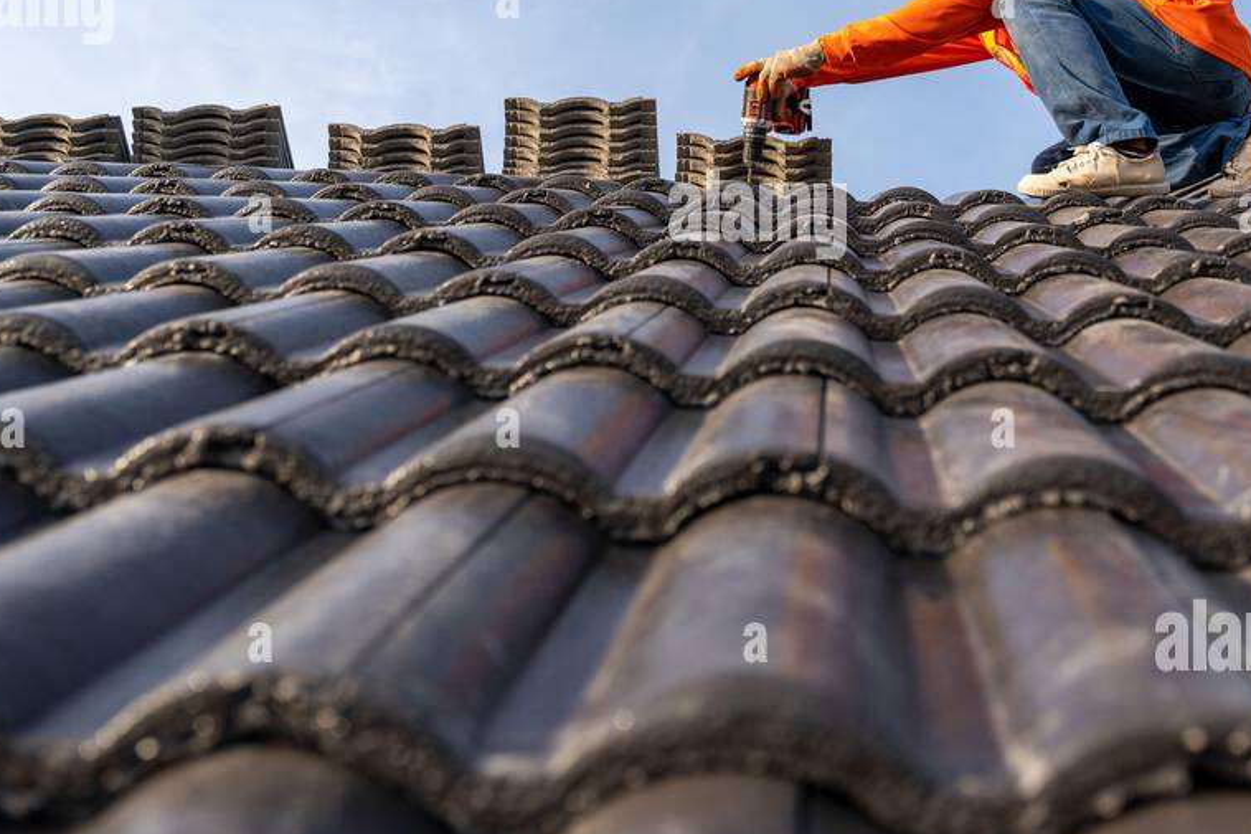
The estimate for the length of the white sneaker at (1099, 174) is twenty-nine centimetres.
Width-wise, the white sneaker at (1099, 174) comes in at nine centimetres.
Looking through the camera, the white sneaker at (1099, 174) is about two hundred seventy-two centimetres away.
